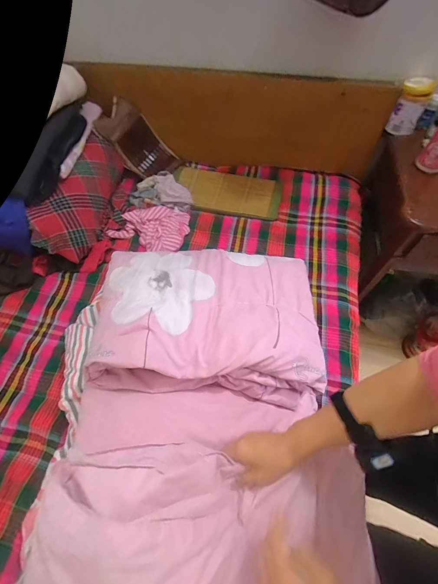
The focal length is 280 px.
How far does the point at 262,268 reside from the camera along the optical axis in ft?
2.52

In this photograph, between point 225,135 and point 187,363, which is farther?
point 225,135

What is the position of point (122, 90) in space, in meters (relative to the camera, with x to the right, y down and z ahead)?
(-0.404, -0.841, 1.160)

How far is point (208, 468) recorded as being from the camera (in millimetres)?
425

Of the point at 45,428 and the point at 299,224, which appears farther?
the point at 299,224

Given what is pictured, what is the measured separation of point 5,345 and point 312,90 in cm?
130.3

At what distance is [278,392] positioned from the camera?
65.4 centimetres

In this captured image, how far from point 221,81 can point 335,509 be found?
128.9 cm

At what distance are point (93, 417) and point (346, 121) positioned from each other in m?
1.27

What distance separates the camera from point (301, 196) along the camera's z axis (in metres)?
1.13

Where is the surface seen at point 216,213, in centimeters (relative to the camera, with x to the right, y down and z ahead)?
(-1.2, -32.5, 115.4)

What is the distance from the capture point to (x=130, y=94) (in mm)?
1181

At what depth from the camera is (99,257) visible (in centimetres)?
101.1

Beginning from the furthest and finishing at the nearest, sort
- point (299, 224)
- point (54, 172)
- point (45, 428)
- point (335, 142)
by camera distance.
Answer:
point (335, 142) > point (299, 224) > point (54, 172) > point (45, 428)

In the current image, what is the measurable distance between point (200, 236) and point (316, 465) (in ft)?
2.72

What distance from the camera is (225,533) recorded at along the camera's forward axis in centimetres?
40.5

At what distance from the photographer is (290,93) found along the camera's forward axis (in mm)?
989

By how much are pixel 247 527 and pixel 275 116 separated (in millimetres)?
1292

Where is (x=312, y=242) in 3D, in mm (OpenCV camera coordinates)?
(350, -185, 1037)

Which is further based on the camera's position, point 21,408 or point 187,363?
point 21,408

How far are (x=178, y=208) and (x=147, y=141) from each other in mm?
336

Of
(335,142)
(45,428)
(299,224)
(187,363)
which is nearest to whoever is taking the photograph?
(187,363)

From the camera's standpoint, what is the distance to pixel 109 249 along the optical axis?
999 millimetres
